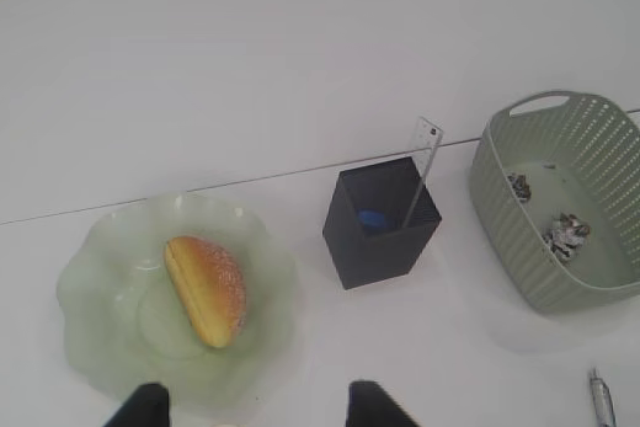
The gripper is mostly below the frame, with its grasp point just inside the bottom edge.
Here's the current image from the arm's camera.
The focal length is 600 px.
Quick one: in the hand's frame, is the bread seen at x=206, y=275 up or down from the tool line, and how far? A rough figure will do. The gripper should go 5 in down.
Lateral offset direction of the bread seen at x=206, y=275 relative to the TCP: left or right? Hmm, left.
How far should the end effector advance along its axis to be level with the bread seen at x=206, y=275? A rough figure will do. Something like 16 in.
